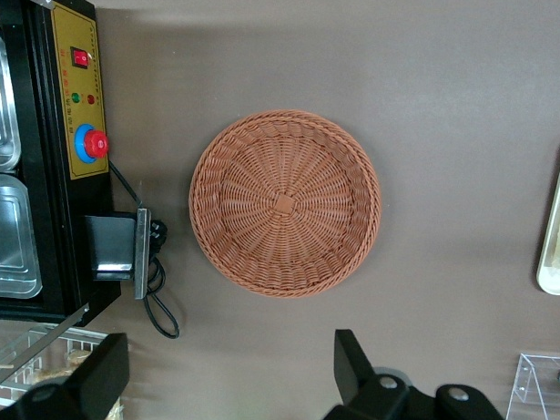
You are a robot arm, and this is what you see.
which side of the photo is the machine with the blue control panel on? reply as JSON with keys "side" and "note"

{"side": "left", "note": "the control panel is yellow, not blue"}

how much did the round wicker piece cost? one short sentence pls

The photo doesn't show what it cost, so I can't tell.

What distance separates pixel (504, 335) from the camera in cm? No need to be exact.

Approx. 61 centimeters

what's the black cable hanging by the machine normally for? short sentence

A cable like that normally carries electrical power to a device.

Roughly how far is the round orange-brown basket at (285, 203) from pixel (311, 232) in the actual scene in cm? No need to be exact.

Approx. 7 centimeters

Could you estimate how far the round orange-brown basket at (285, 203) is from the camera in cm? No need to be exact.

Approx. 57 centimeters

